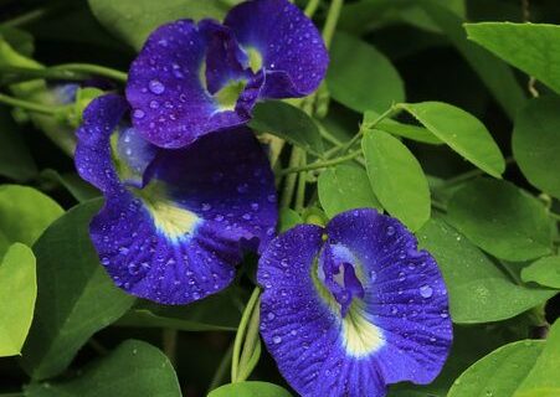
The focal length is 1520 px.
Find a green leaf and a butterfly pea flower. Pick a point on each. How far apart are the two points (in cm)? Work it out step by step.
Green leaf: at (68, 294), depth ≈ 31.4 cm
Butterfly pea flower: at (173, 204), depth ≈ 31.2 cm
Gap in the image plane ≈ 2.9 cm
Depth gap = 31.4 − 31.2 = 0.2 cm
Straight-line distance = √(gap in the image plane² + depth gap²) = √(2.9² + 0.2²) = 2.9 cm
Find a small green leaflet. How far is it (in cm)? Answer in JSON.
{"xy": [460, 133], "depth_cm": 31.0}
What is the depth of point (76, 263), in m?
0.32
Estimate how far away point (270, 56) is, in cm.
31.9
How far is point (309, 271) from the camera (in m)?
0.29
